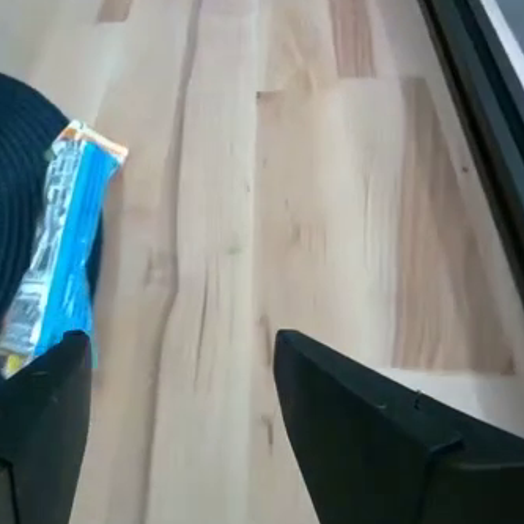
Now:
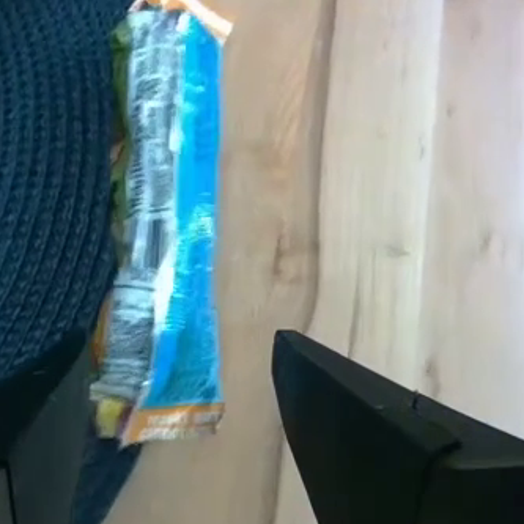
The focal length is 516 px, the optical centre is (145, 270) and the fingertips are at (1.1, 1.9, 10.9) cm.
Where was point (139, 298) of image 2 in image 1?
[32, 288]
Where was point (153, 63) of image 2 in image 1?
[60, 167]
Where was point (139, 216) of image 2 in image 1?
[39, 246]
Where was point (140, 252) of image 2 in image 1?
[35, 263]
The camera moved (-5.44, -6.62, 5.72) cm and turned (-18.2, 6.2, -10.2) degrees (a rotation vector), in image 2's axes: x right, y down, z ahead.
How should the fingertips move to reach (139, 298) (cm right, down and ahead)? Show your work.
Match in image 1: (32, 288)
Lens distortion: small
With the camera's turn undone = (32, 288) rotated by (18.2, -6.2, 10.2) degrees = (-21, 91)
Shift in y = 91 - 298 = -207 px
Pixels from centre = 91 - 270 = -179 px
Depth = (focal length · move down - pixels from centre · move ahead) / shift = (516 · (-6.62) - (-179) · 5.72) / (-207) = (-3415.92 - (-1023.88)) / (-207) = -2392.04 / (-207) = 11.6 cm
Right of the camera = (x - centre x) · depth / focal length = (139 - 145) · 11.6 / 516 = -0.1 cm
Down from the camera = (y - centre y) · depth / focal length = (298 - 270) · 11.6 / 516 = 0.6 cm
Offset = (right, down, depth) - fingertips = (-0.1, 0.6, 11.6) - (1.1, 1.9, 10.9) = (-1.2, -1.3, 0.7) cm
Between the fingers? maybe
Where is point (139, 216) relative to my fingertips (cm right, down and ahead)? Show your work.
Match in image 1: (39, 246)
Lens distortion: small
With the camera's turn undone = (39, 246) rotated by (18.2, -6.2, 10.2) degrees = (-9, 44)
Shift in y = 44 - 216 = -172 px
Pixels from centre = 44 - 270 = -226 px
Depth = (focal length · move down - pixels from centre · move ahead) / shift = (516 · (-6.62) - (-226) · 5.72) / (-172) = (-3415.92 - (-1292.72)) / (-172) = -2123.2 / (-172) = 12.3 cm
Right of the camera = (x - centre x) · depth / focal length = (139 - 145) · 12.3 / 516 = -0.1 cm
Down from the camera = (y - centre y) · depth / focal length = (216 - 270) · 12.3 / 516 = -1.3 cm
Offset = (right, down, depth) - fingertips = (-0.1, -1.3, 12.3) - (1.1, 1.9, 10.9) = (-1.2, -3.2, 1.4) cm
Between the fingers? no
